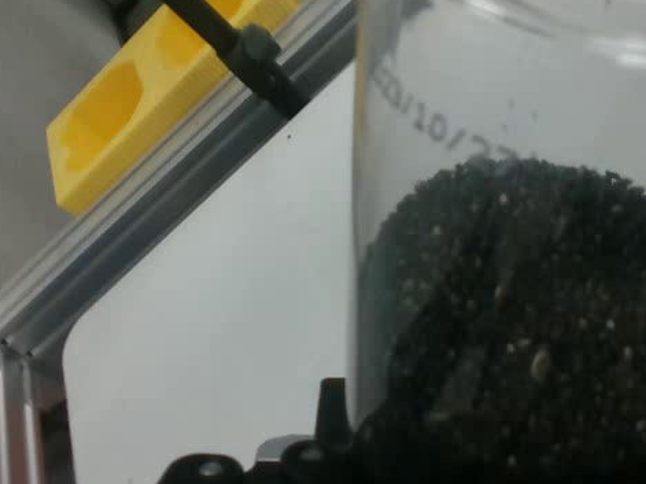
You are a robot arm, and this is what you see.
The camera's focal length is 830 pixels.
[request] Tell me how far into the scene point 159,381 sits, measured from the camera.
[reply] 0.497 m
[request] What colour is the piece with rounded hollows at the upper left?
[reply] It is yellow.
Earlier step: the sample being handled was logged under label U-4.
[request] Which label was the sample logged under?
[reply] U-4
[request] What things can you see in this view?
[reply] Clear container of dark granules, yellow holder, metal frame, white panel, black gripper parts
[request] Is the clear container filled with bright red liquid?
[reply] No, it holds dark granules.
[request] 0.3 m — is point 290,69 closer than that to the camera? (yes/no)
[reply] no
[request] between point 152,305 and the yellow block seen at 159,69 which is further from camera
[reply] the yellow block seen at 159,69
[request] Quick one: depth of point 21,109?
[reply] 1.001 m
